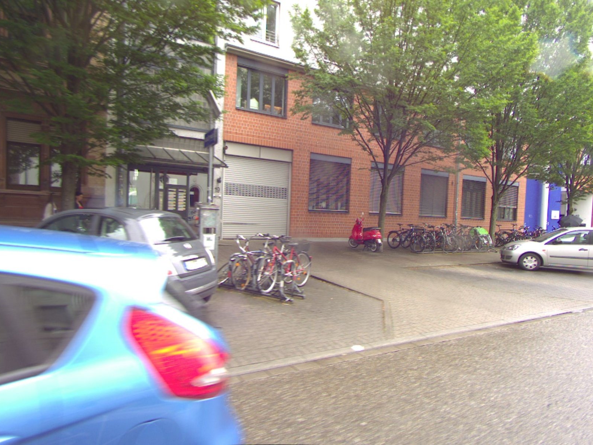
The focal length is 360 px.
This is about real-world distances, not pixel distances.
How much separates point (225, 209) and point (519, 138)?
11970 millimetres

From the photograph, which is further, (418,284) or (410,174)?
(410,174)

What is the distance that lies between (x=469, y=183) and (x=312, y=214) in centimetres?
1217

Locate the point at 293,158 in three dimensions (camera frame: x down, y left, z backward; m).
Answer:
(-2.67, 0.14, -15.84)

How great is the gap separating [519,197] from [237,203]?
2079 cm

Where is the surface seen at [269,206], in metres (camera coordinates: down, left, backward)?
(-0.65, 1.19, -15.53)

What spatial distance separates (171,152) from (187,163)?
67.7 inches

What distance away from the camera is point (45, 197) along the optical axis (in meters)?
8.87

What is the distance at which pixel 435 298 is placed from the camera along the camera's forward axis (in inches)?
279

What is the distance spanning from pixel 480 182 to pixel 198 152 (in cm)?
1798

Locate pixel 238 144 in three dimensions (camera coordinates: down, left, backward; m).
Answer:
(-3.03, 2.34, -14.59)

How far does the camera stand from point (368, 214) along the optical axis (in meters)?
18.4

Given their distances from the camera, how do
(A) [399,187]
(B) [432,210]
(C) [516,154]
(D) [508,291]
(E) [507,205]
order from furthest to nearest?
1. (E) [507,205]
2. (B) [432,210]
3. (A) [399,187]
4. (C) [516,154]
5. (D) [508,291]

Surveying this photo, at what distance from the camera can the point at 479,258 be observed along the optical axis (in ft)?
44.9

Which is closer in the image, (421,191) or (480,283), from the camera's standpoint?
(480,283)

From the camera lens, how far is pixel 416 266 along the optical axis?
1123cm

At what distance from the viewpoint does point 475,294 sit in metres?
7.74

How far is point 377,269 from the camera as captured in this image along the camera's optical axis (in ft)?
32.8

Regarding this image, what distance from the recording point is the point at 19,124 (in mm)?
10755

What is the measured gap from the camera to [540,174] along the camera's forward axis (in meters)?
22.7

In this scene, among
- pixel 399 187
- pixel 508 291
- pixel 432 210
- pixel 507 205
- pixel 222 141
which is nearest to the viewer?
pixel 508 291

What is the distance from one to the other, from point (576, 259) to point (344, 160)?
9393mm

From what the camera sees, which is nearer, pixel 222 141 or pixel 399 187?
pixel 222 141
